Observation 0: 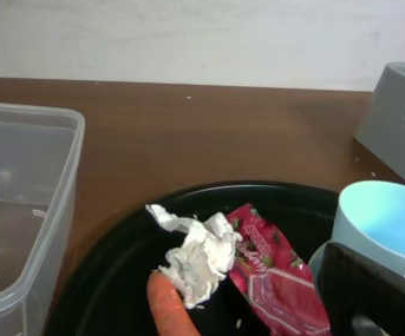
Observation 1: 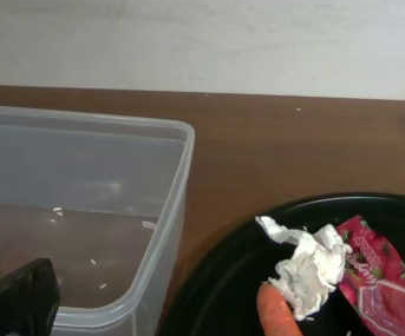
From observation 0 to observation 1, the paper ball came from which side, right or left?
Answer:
Left
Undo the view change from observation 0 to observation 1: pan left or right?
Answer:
Right
